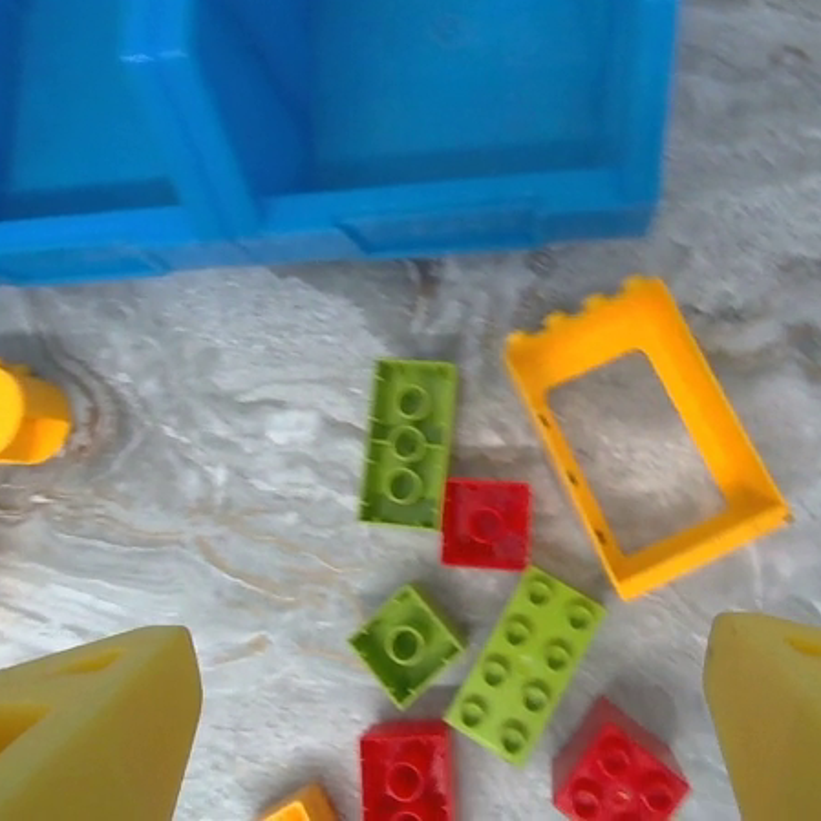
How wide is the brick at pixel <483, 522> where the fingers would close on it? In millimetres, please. 32 mm
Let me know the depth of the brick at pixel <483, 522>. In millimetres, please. 262 mm
